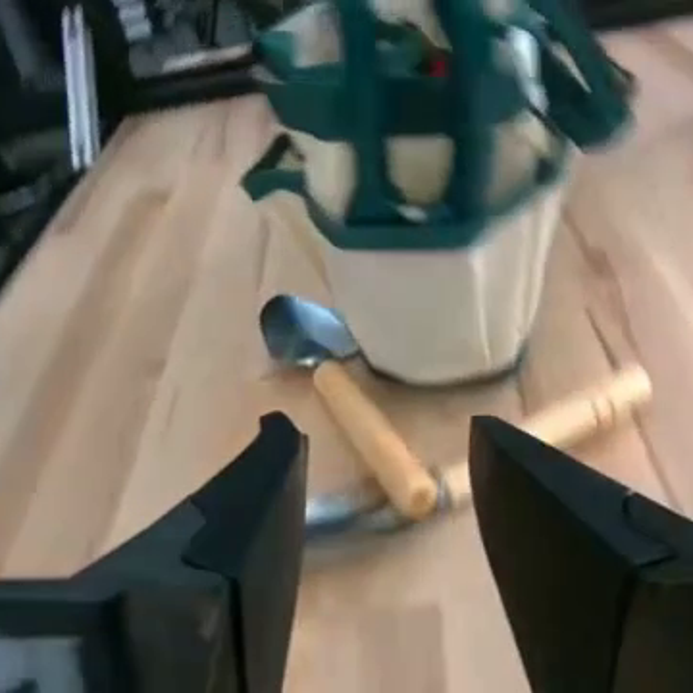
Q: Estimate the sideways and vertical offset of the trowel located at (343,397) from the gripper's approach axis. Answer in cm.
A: 1.0 to the left / 6.2 down
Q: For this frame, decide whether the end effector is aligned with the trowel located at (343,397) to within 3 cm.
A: no
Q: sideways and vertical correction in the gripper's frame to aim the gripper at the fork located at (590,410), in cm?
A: 8.8 to the right / 5.5 down
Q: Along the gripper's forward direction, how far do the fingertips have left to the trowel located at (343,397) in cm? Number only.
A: 15.5
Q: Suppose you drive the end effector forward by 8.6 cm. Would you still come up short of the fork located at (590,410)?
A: yes
